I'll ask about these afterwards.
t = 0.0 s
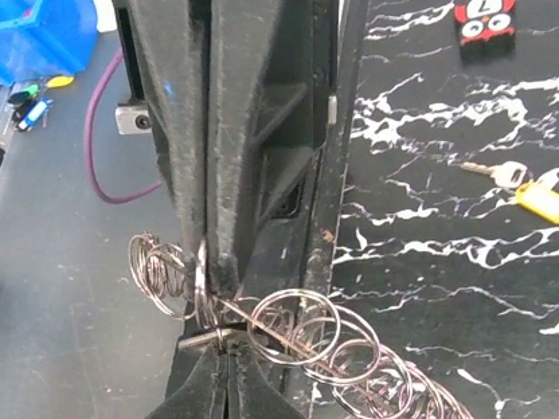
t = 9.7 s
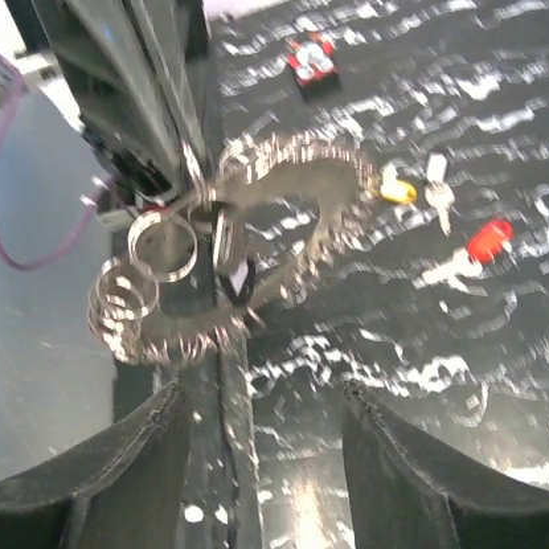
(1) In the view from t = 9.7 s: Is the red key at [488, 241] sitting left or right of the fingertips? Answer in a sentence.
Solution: Relative to the gripper, the red key at [488, 241] is on the right.
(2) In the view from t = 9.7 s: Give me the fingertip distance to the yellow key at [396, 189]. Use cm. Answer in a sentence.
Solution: The straight-line distance between the gripper tips and the yellow key at [396, 189] is 43.4 cm.
